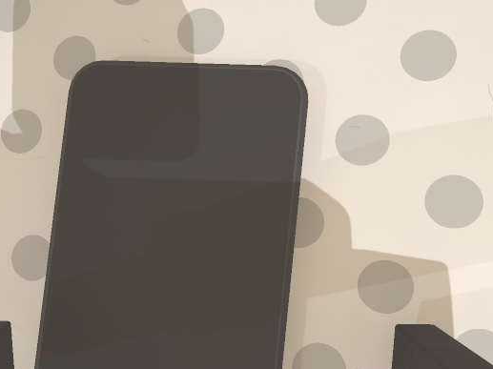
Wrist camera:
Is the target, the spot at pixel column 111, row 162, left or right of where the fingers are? left
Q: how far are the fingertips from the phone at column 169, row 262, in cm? 2.6
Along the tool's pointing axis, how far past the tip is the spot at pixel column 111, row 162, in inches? 0.9
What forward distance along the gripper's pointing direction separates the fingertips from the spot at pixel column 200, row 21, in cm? 3.7
